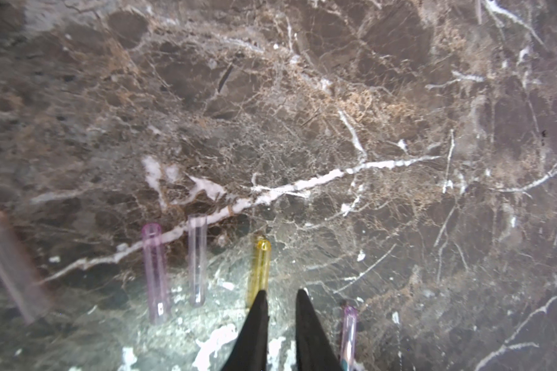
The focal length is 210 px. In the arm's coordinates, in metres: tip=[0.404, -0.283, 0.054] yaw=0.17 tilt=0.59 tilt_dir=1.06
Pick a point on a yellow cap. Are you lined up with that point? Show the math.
Yellow cap: at (259, 270)
Going straight down, the gripper lands at: (255, 264)
Gap right in the image ~ 0.003 m
Gap up in the image ~ -0.004 m
Image right, in the arm's axes = (cos(yaw), sin(yaw)) = (cos(0.17), sin(0.17)) = (0.986, 0.169)
Image up, in the arm's axes = (-sin(yaw), cos(yaw)) = (-0.169, 0.986)
Move = gap right * image right + gap up * image up = 0.003 * (0.986, 0.169) + (-0.004) * (-0.169, 0.986) = (0.004, -0.003) m
Target = tip + move = (0.404, -0.283) + (0.004, -0.003) = (0.408, -0.286) m
Length of the move = sqrt(0.004**2 + (-0.003)**2) = 0.005 m
Lined up (within 0.02 m)? 0.005 < 0.02, so yes
